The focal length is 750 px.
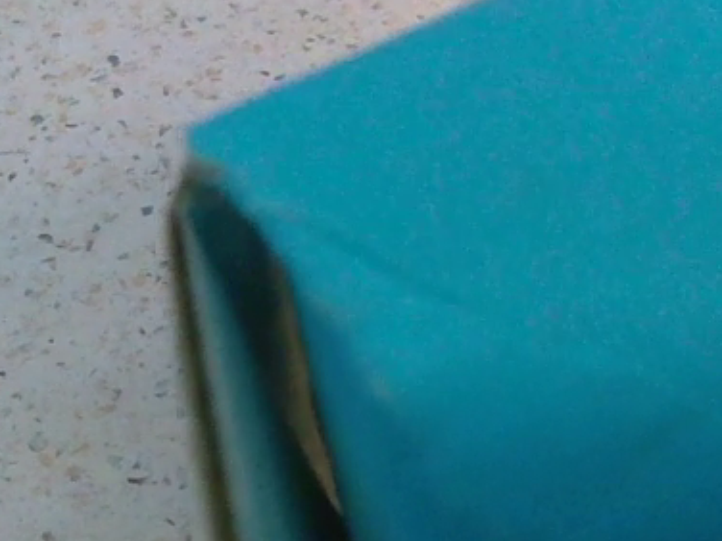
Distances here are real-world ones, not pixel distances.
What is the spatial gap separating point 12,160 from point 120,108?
0.031m

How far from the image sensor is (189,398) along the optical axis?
169mm

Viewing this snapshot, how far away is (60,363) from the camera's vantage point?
6.92 inches

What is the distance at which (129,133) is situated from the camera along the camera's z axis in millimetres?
205

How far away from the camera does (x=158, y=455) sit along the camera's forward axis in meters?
0.164

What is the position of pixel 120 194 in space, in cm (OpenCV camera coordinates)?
(-6.1, -1.9, 19.6)

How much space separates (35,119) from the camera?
21.0 centimetres

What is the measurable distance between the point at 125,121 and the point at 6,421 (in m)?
0.084

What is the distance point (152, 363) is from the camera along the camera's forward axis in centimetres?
17.4

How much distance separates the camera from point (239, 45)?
21.7cm

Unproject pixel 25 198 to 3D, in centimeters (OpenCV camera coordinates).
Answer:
(-8.6, -1.8, 19.8)

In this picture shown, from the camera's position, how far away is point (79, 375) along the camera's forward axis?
0.572 ft

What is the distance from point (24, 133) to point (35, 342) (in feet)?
0.205

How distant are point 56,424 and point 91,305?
2.9 cm

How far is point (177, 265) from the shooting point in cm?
18.5

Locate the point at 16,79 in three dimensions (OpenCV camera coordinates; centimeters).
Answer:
(-9.6, -5.3, 21.7)
